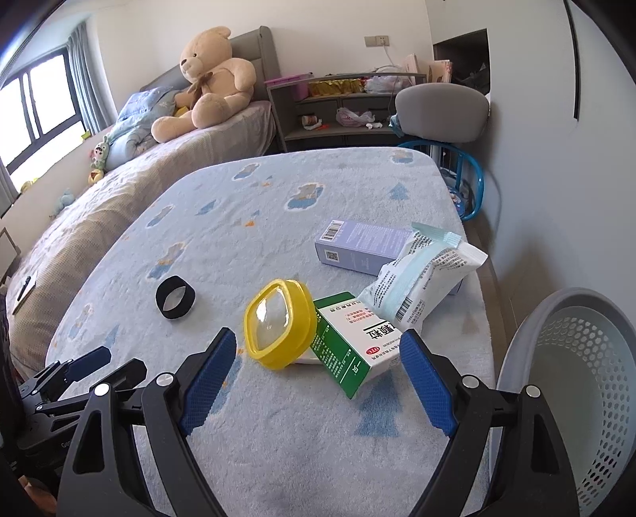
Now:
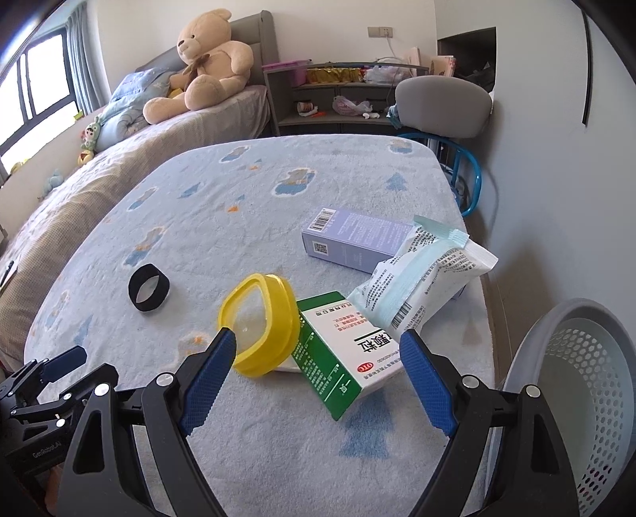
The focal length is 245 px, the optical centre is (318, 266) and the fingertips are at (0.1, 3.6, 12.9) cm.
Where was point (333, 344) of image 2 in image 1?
[345, 333]
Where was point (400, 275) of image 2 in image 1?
[401, 275]
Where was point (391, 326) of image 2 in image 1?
[395, 319]
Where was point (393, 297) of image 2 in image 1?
[396, 294]
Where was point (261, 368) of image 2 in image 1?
[282, 361]
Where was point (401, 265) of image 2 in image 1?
[402, 266]
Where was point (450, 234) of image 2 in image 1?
[445, 236]
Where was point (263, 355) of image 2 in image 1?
[284, 349]
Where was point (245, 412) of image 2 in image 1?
[270, 401]
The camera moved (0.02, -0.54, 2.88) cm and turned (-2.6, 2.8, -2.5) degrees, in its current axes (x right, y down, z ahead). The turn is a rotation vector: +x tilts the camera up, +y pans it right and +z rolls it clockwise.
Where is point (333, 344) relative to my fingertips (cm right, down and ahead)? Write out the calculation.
In image 1: (345, 333)
Lens distortion: small
Corrected for the turn = (345, 333) rotated by (2.6, -2.8, 2.5) degrees = (330, 322)
Shift in y = 322 - 344 = -22 px
Pixels from centre = 322 - 266 = 56 px
Depth = (focal length * move down - pixels from centre * move ahead) / shift = (245 * (-0.54) - 56 * 2.88) / (-22) = (-132.3 - 161.28) / (-22) = -293.58 / (-22) = 13.3 cm
Right of the camera: about 0.8 cm
Down from the camera: about 4.4 cm
From the fingertips = (right, down, depth) - fingertips = (0.8, 4.4, 13.3) - (0.1, 3.6, 12.9) = (0.7, 0.8, 0.4) cm
Between the fingers? yes
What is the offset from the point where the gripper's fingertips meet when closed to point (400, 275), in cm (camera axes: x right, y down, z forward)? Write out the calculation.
In image 1: (401, 275)
Lens distortion: small
Corrected for the turn = (401, 275) rotated by (2.6, -2.8, 2.5) degrees = (388, 267)
Shift in x = 388 - 400 = -12 px
Pixels from centre = 388 - 318 = 70 px
Depth = (focal length * move right - pixels from centre * move ahead) / shift = (245 * 0.02 - 70 * 2.88) / (-12) = (4.9 - 201.6) / (-12) = -196.7 / (-12) = 16.4 cm
Right of the camera: about 5.7 cm
Down from the camera: about 0.7 cm
From the fingertips = (right, down, depth) - fingertips = (5.7, 0.7, 16.4) - (0.1, 3.6, 12.9) = (5.6, -2.9, 3.5) cm
Between the fingers? no
